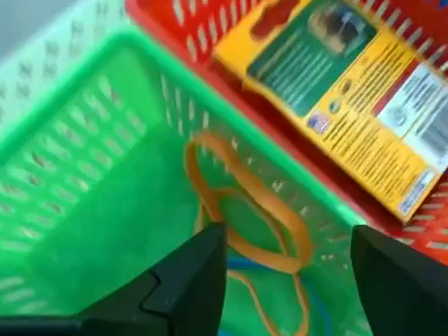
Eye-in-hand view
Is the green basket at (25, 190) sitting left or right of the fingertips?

left

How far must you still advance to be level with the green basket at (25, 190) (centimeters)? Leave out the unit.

3.2

